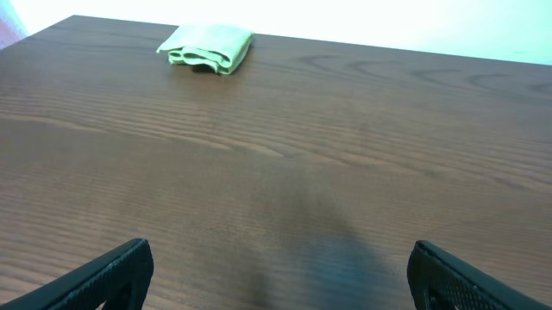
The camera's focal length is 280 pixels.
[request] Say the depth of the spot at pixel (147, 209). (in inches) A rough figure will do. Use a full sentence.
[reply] In this image, the depth of the spot at pixel (147, 209) is roughly 10 in.
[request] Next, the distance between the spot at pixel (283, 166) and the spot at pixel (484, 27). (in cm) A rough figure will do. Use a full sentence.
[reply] In the real scene, the spot at pixel (283, 166) and the spot at pixel (484, 27) are separated by 51 cm, point to point.
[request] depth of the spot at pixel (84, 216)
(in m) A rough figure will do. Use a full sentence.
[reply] The spot at pixel (84, 216) has a depth from the camera of 0.26 m.
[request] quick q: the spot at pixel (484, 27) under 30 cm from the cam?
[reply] nope
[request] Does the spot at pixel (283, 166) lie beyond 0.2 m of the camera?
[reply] yep
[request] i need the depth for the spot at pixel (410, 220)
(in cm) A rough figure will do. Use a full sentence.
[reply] The depth of the spot at pixel (410, 220) is 27 cm.
